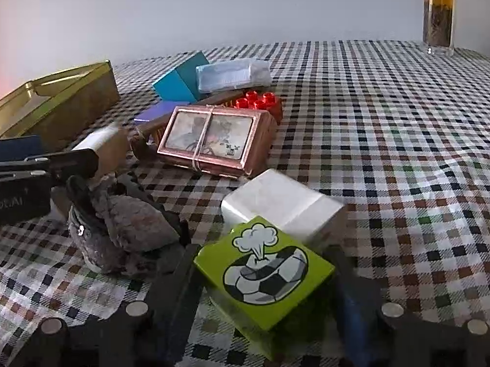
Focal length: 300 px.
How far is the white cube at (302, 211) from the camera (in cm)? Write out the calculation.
Real span ≈ 5.7 cm
Opposite edges: (225, 196), (347, 221)
Apparent span = √((347 − 225)² + (221 − 196)²) = 125 px
Depth = focal length × real span ÷ apparent span = 300 × 5.7 ÷ 125 = 13.7 cm
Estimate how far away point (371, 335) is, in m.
0.066
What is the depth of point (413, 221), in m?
0.137
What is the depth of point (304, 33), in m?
0.483
